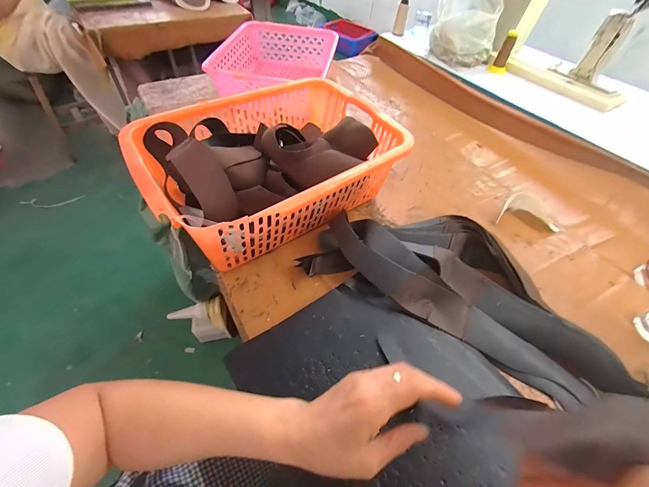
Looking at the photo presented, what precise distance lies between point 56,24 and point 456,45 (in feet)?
5.393

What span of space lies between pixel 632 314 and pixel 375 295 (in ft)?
1.494

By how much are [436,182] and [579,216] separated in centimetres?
35.6

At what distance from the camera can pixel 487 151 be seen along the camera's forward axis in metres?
0.855

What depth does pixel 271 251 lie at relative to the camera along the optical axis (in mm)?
548

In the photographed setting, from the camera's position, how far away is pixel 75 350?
1.059 meters

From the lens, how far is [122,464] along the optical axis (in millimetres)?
272

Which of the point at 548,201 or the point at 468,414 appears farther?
the point at 548,201

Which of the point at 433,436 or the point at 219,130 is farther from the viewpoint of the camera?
the point at 219,130

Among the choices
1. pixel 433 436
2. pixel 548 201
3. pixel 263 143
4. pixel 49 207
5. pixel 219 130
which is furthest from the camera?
pixel 49 207

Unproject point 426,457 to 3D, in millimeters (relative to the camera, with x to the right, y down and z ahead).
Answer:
(123, 258, 355)

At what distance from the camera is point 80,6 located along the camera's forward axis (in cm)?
125.3

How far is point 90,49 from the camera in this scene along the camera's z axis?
1.200m

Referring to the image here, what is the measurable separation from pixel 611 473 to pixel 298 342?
0.329 meters

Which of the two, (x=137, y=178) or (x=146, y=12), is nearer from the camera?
(x=137, y=178)

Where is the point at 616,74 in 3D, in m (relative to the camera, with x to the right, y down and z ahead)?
(1.659, -0.957, 1.670)

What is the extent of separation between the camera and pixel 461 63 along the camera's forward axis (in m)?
1.011

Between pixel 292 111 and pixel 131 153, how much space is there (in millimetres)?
361

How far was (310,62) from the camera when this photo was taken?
1051 mm

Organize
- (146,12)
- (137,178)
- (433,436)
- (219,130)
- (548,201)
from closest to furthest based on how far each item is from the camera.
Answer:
(433,436), (137,178), (219,130), (548,201), (146,12)

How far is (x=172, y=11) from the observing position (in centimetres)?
140.9

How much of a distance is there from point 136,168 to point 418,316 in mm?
518

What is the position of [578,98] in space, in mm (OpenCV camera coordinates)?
(759, -434, 881)
